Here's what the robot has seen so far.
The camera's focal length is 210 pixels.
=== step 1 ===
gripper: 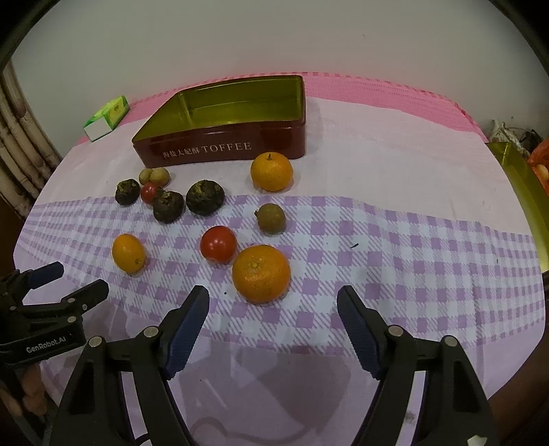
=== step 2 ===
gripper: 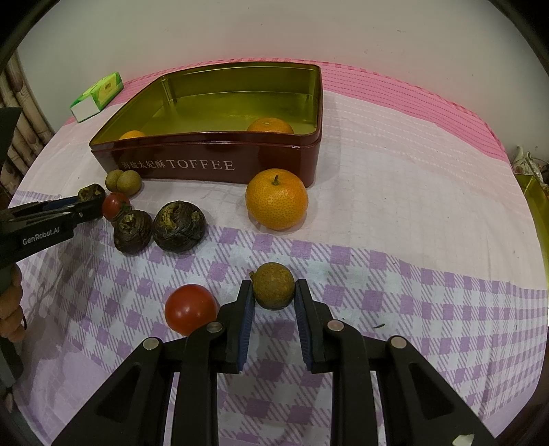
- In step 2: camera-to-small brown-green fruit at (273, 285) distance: 11 cm
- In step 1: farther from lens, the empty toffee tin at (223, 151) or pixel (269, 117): pixel (269, 117)
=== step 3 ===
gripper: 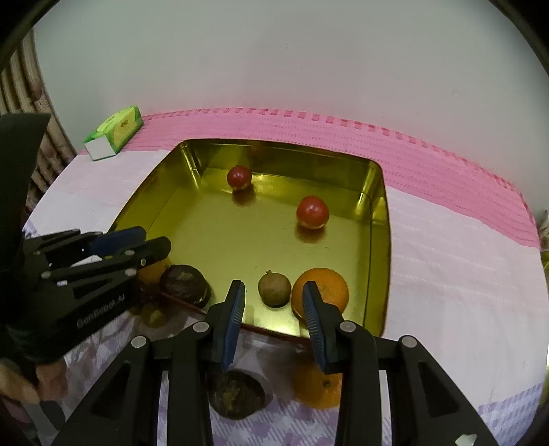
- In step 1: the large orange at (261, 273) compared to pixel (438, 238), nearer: the large orange at (261, 273)
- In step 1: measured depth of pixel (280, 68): 40 cm
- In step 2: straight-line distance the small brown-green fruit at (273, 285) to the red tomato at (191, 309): 5 cm
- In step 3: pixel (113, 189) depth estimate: 27 cm
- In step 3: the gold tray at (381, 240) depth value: 15 cm
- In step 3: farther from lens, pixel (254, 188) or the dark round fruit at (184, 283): pixel (254, 188)
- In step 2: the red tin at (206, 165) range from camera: 15 cm
